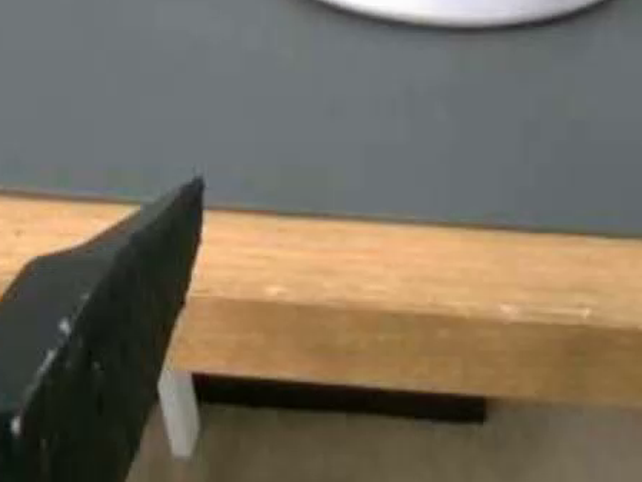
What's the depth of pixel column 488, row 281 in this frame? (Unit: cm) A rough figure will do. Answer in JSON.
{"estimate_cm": 17}
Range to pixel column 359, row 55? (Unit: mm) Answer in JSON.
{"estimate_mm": 248}
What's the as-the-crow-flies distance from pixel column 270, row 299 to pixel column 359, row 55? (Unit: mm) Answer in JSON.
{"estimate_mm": 100}
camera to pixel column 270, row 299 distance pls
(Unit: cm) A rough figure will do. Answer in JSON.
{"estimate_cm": 17}
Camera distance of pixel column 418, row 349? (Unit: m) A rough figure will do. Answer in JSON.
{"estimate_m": 0.17}
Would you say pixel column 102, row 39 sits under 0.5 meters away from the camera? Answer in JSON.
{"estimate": true}
